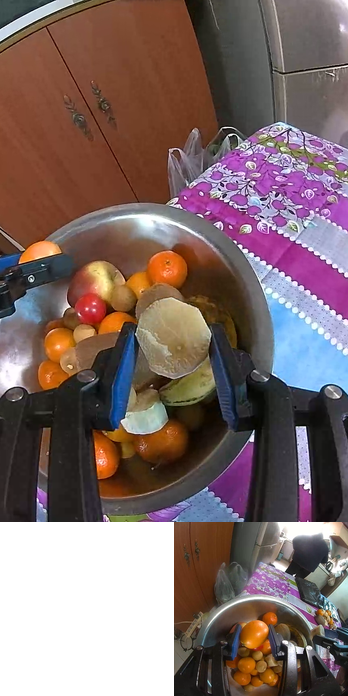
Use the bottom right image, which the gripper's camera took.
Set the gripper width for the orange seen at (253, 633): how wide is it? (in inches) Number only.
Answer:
1.6
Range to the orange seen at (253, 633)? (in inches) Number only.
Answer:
3.8
